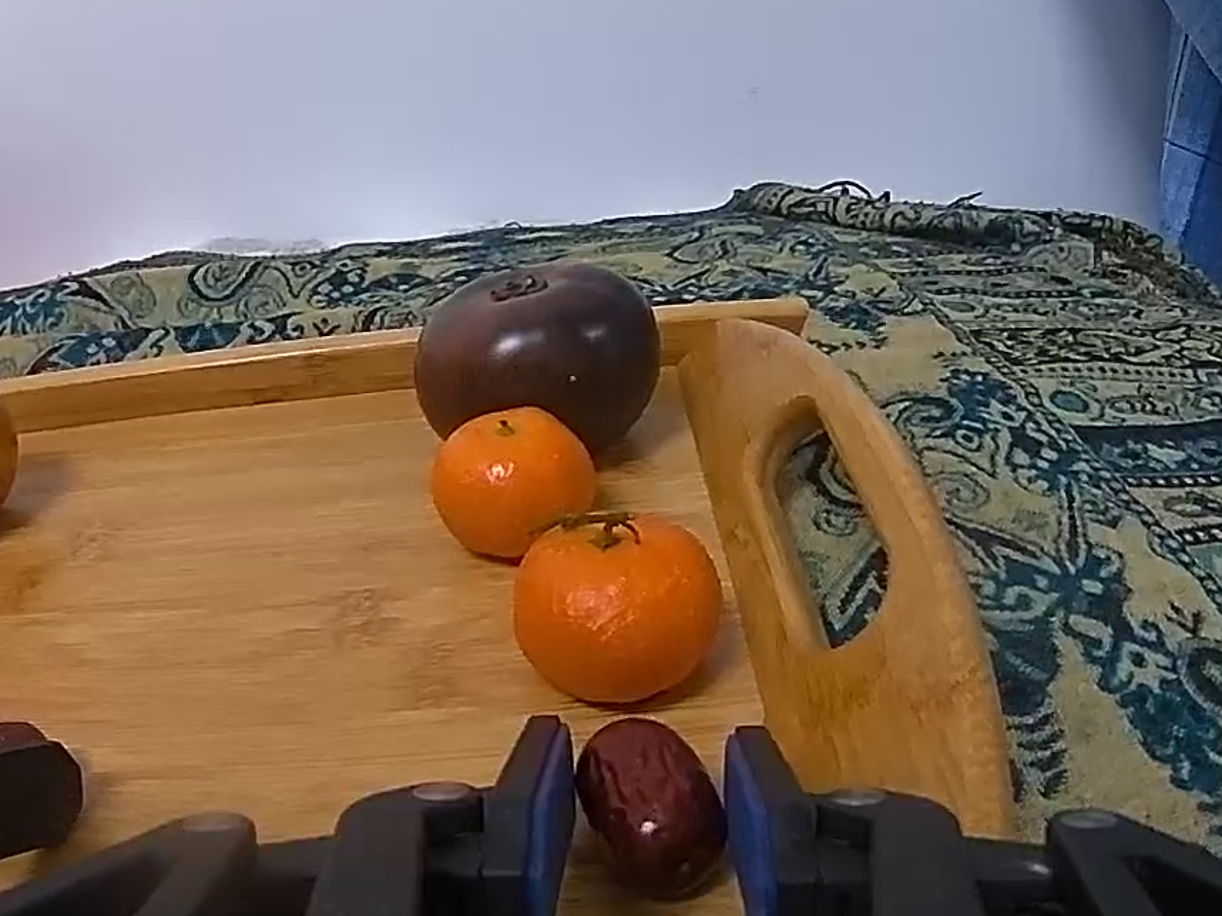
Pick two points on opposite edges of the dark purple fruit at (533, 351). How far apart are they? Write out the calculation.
Real size ≈ 6.4 cm
Edges: (419, 340), (659, 365)
Apparent size = sqrt((659 - 419)^2 + (365 - 340)^2) = 241 px
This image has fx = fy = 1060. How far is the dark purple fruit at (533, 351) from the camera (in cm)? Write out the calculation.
Depth = focal length * real size / apparent size = 1060 * 6.4 / 241 = 28.1 cm
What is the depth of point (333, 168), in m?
0.65
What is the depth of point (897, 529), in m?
0.20
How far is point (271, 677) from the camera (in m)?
0.21
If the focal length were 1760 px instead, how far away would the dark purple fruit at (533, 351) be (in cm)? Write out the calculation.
Depth = focal length * real size / apparent size = 1760 * 6.4 / 241 = 46.7 cm
